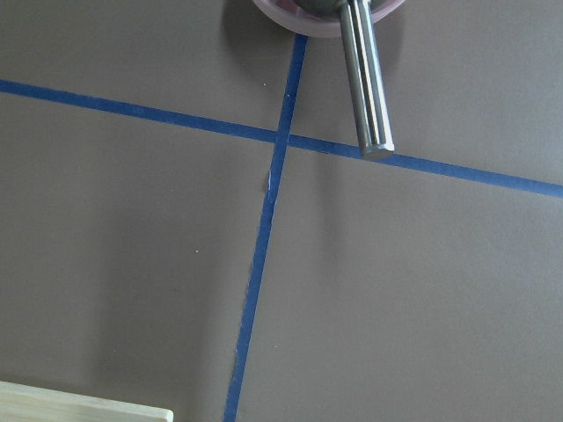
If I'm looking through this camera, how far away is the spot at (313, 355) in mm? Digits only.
332
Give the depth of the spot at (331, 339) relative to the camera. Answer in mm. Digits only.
332
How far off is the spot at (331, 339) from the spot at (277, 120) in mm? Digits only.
185
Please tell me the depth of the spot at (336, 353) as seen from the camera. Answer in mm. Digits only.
332
